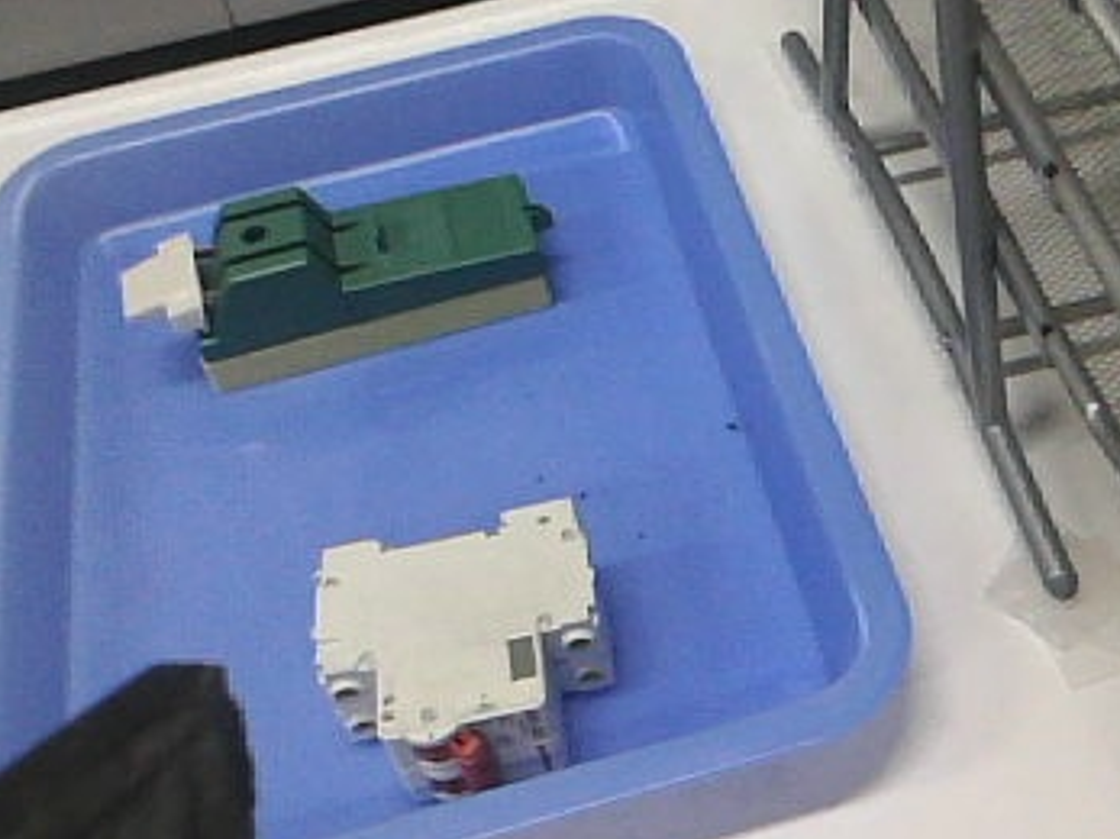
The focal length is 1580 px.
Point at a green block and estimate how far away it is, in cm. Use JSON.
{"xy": [363, 279], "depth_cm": 52.5}
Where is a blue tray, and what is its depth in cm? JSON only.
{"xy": [805, 414], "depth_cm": 47.0}
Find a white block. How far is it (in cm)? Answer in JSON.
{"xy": [466, 656], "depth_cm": 41.6}
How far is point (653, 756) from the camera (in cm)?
39.9
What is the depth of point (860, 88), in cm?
60.3
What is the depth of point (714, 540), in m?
0.476
